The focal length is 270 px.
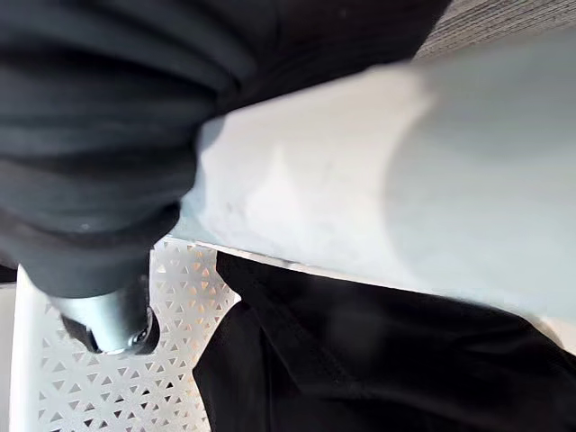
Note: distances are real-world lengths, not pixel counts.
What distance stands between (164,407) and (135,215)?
177 millimetres

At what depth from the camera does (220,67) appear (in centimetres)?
4.6

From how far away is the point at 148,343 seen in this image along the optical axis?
10.1 centimetres

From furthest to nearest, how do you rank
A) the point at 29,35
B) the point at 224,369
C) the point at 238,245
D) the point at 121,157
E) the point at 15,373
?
the point at 224,369, the point at 15,373, the point at 238,245, the point at 121,157, the point at 29,35

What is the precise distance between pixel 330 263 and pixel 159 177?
4.2cm

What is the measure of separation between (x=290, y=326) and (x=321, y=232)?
10.2 centimetres

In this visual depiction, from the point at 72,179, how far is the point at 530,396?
0.185 metres

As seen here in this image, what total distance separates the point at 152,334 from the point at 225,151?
8.2cm

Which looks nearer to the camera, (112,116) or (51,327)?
(112,116)

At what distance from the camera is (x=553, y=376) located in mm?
126

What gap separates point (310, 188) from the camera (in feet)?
0.178

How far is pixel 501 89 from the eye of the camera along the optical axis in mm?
37

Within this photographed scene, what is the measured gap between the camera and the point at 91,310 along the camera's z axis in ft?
0.242

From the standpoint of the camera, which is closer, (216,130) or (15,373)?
(216,130)

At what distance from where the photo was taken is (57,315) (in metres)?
0.128

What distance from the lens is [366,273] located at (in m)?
0.060

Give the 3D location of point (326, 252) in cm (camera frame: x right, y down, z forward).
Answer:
(1.1, 0.6, 6.3)

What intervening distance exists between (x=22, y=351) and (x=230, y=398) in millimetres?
101

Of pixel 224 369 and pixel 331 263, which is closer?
pixel 331 263

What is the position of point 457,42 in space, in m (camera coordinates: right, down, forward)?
(0.303, -0.316, 0.460)

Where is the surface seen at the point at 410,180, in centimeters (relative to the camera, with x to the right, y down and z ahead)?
(2.2, -0.8, 4.6)

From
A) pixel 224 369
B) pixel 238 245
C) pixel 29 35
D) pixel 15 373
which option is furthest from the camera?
pixel 224 369

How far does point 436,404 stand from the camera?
4.56 inches
